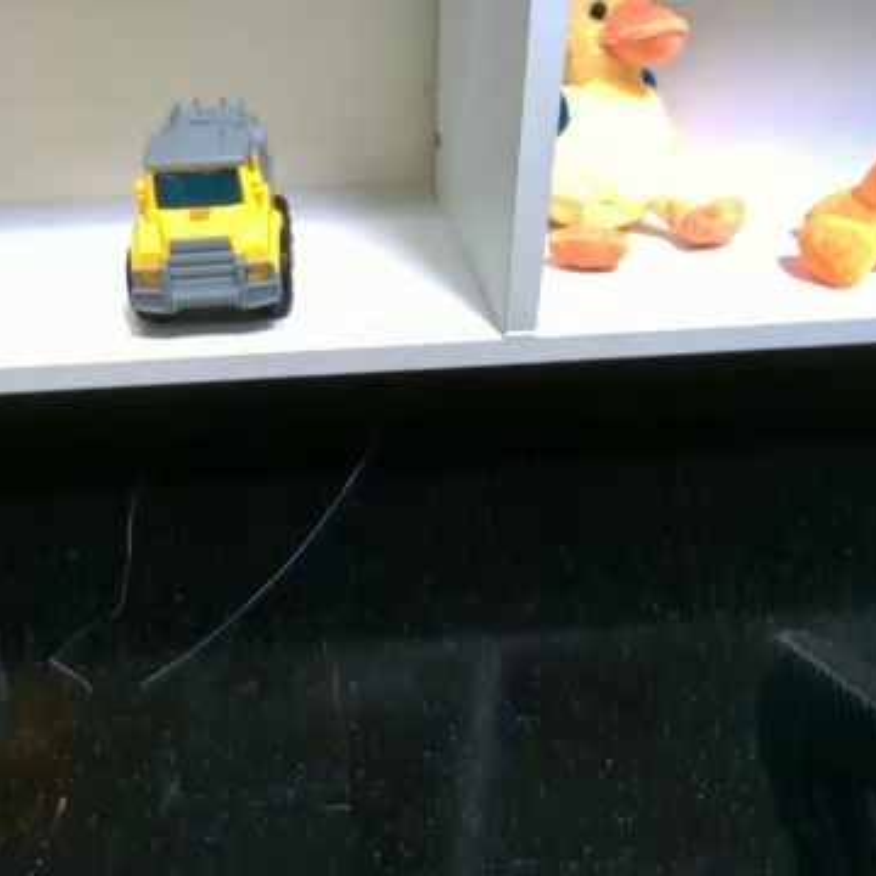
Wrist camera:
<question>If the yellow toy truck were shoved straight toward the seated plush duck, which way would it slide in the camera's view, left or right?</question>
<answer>right</answer>
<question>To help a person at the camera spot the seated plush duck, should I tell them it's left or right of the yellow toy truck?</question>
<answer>right</answer>
